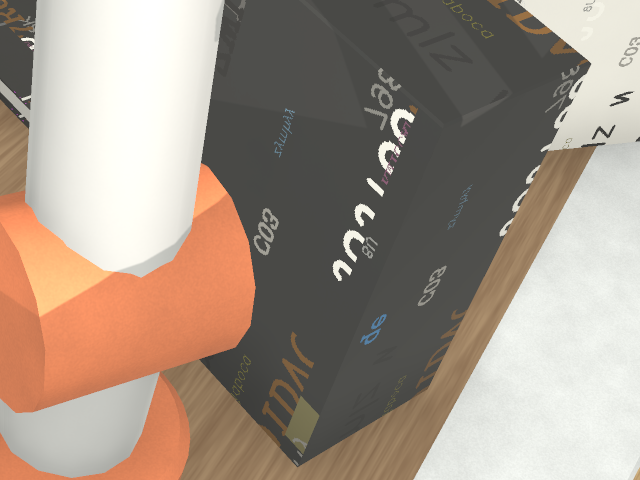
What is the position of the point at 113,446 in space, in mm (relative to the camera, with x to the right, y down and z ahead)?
(-61, 61, 419)

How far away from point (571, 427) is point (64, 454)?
21.2 cm

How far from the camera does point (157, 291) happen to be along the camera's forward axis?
373 mm

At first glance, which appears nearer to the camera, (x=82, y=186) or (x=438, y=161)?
(x=82, y=186)

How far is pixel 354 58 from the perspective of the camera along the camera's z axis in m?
0.400

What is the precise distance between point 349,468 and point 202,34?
21.0 centimetres

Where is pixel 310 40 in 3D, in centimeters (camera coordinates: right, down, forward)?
(-0.3, -5.7, 41.0)

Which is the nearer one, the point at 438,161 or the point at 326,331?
the point at 438,161

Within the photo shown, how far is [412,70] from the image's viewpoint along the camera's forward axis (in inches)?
15.65

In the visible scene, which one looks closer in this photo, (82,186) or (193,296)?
(82,186)

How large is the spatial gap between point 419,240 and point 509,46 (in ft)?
0.207

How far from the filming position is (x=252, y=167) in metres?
0.451

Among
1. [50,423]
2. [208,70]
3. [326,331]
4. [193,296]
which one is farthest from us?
[326,331]

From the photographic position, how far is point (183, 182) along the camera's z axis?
36.0 cm

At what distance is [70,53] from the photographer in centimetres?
33.2

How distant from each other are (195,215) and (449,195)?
3.16 inches

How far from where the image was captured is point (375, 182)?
1.349 ft

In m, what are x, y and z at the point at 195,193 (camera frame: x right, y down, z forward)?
(-0.033, -0.012, 0.373)

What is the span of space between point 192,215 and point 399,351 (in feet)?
0.421

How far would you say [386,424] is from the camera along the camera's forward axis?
51.5cm

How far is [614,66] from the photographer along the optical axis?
627mm

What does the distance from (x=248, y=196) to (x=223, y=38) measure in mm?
52

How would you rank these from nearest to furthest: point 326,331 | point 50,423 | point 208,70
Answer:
point 208,70 < point 50,423 < point 326,331
